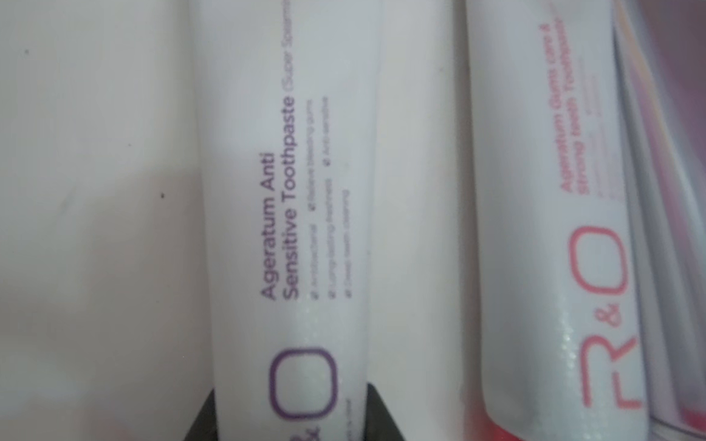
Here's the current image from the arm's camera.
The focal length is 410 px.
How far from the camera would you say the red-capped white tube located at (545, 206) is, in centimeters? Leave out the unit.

10.3

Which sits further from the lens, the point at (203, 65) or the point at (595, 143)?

point at (595, 143)

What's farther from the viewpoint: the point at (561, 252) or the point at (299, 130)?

point at (561, 252)

